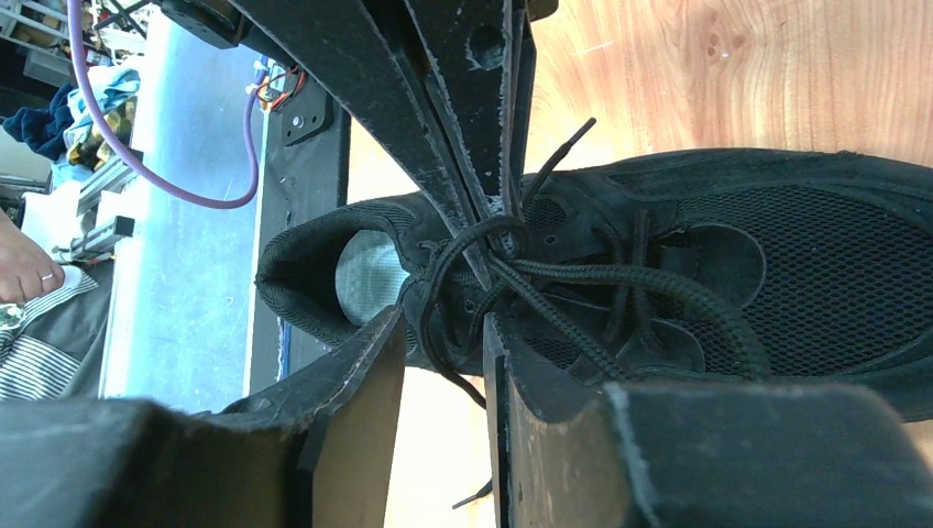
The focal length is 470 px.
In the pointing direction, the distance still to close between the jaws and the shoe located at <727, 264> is 0.5 cm.
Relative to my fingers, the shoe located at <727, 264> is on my right.
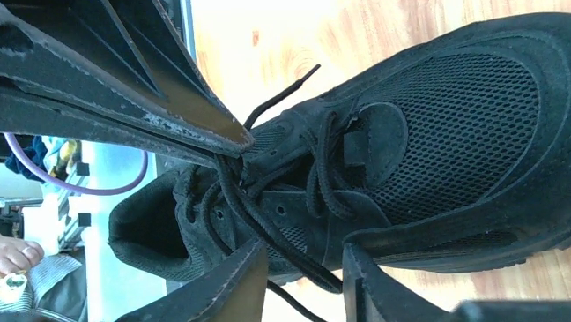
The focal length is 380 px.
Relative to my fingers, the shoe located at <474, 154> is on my right.
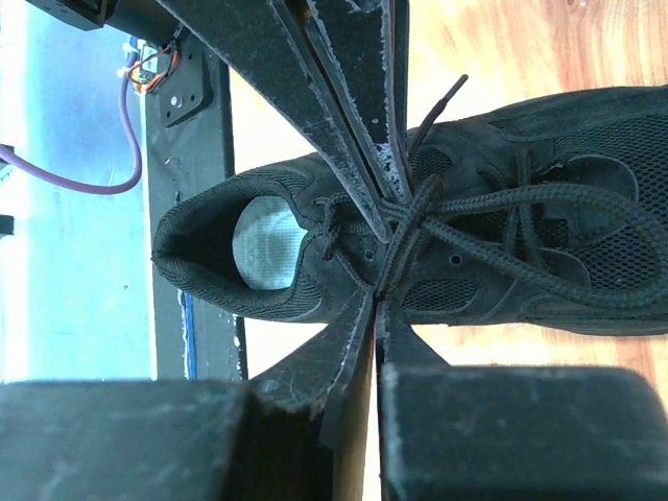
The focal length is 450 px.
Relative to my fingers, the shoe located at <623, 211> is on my right.
